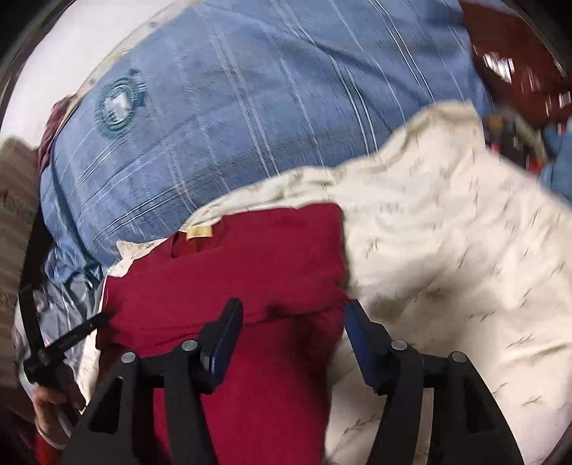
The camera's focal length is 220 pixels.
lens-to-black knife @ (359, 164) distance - not in frame
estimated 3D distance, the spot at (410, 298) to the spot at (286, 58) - 33.2 centimeters
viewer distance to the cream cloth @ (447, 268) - 13.9 centimeters
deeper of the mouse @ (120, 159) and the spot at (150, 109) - not in this picture
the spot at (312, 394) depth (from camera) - 12.1 centimeters
